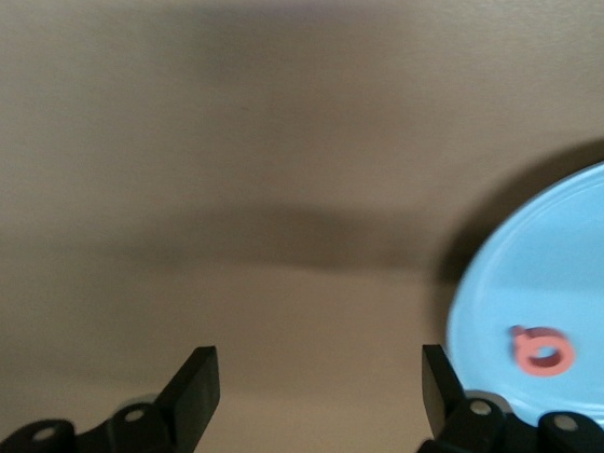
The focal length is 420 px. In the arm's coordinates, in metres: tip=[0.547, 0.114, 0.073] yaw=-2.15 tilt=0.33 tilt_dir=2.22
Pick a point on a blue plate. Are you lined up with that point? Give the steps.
Blue plate: pixel (574, 264)
Spot straight below the gripper: (341, 256)
Offset right in the image ≈ 0.123 m
Offset up in the image ≈ 0.003 m
Image right, in the arm's axes = (cos(yaw), sin(yaw)) = (cos(-2.15), sin(-2.15)) = (-0.547, -0.837)
Image up, in the arm's axes = (-sin(yaw), cos(yaw)) = (0.837, -0.547)
Move = offset right × image right + offset up × image up = 0.123 × (-0.547, -0.837) + 0.003 × (0.837, -0.547) = (-0.065, -0.105) m
Target = tip + move = (0.547, 0.114) + (-0.065, -0.105) = (0.482, 0.009) m
Distance to move = √((-0.065)² + (-0.105)²) = 0.123 m
Lined up (within 0.02 m)? 0.123 ≥ 0.02, so no
